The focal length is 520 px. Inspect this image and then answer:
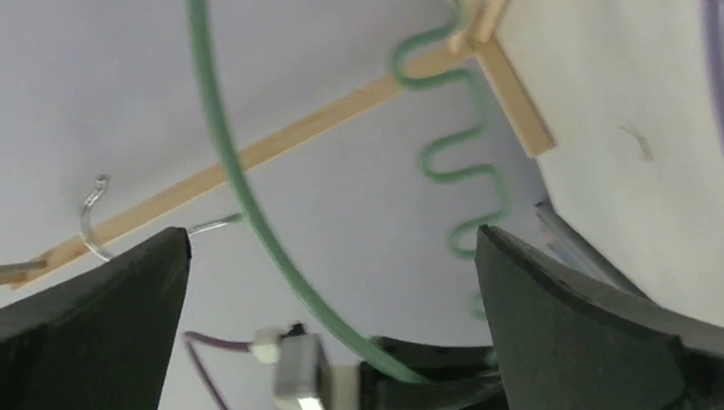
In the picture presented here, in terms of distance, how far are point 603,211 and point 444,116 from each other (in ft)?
0.79

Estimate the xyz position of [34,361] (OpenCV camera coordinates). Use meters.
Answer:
(-0.047, 0.022, 0.072)

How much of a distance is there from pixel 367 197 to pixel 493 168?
176mm

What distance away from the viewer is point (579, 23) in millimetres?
355

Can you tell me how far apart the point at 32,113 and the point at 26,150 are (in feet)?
0.16

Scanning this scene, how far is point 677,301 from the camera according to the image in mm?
441

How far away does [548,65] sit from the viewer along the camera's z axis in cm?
44.2

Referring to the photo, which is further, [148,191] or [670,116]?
[148,191]

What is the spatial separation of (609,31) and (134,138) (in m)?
0.52

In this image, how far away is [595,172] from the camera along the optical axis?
0.47m

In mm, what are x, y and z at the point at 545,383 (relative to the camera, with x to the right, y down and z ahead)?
(35, 34, 104)

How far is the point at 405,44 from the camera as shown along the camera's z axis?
0.62 meters

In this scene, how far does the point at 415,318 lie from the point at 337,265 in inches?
6.23

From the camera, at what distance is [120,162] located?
2.062ft

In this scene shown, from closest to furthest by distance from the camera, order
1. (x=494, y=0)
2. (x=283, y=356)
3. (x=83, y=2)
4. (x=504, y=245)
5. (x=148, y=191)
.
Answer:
1. (x=504, y=245)
2. (x=283, y=356)
3. (x=494, y=0)
4. (x=83, y=2)
5. (x=148, y=191)

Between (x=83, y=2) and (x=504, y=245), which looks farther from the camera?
(x=83, y=2)

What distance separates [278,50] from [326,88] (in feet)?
0.24

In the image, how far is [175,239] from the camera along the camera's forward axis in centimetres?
13.3

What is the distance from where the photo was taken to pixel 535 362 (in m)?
0.11

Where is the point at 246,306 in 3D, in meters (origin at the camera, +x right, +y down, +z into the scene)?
(-0.167, 0.145, 0.748)

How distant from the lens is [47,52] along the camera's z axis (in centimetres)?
55.7

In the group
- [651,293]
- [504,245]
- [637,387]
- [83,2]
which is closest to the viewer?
[637,387]

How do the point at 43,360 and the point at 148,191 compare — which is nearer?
the point at 43,360
